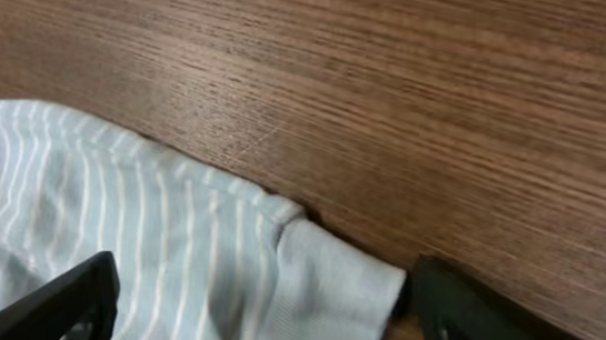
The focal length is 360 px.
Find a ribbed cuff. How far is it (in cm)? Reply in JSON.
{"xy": [337, 290], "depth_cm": 10.3}
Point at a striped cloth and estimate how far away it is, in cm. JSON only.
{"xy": [50, 188], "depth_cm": 14.7}
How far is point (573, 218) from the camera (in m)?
0.087
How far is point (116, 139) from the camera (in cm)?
13.6
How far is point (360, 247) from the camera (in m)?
0.104
